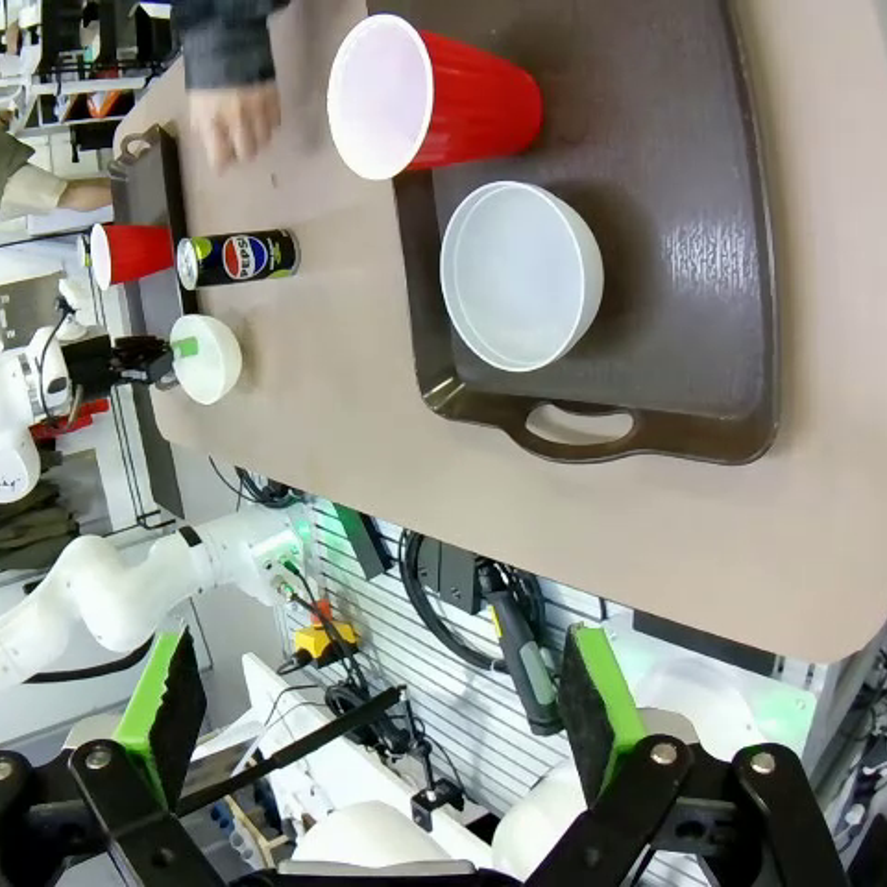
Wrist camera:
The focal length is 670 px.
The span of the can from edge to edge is 4.8 cm.
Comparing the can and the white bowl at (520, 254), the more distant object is the can.
